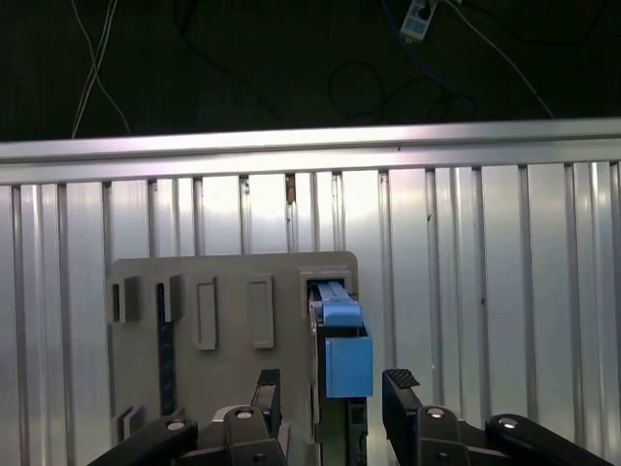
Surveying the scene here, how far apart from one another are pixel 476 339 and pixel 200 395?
23.7 centimetres

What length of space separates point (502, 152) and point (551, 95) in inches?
41.91

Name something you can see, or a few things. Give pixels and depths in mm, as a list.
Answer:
- fixture (224, 290): 319 mm
- disk (347, 365): 168 mm

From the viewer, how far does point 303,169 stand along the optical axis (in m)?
0.33

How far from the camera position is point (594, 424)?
1.054ft

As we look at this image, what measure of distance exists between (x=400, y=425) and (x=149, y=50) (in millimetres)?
1320

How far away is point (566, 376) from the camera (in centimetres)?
32.3

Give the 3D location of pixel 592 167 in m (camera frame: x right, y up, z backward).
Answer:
(0.243, 0.060, -0.326)

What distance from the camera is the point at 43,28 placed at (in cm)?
117.3

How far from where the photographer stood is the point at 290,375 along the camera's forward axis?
317 millimetres

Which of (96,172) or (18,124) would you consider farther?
(18,124)

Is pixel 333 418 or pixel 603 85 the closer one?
pixel 333 418

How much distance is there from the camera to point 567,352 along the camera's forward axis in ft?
1.06

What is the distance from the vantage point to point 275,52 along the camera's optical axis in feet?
3.80

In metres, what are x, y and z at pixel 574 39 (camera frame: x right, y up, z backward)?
(0.808, 0.599, -1.153)

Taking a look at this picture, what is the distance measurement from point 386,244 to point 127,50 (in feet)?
3.90

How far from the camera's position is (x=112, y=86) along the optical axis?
1167 millimetres
